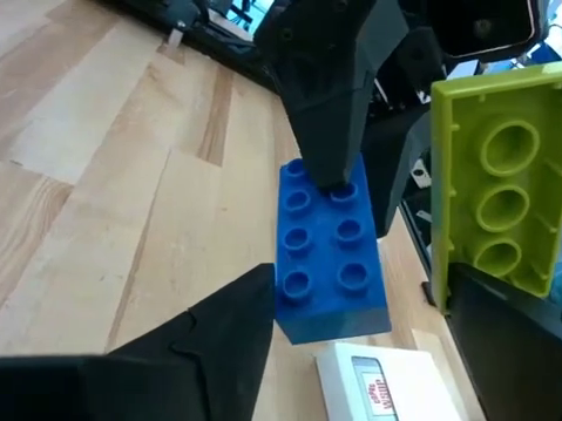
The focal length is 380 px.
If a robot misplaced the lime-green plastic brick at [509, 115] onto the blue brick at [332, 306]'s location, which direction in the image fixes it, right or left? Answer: right
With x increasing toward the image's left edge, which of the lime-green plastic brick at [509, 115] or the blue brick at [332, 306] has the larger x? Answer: the blue brick
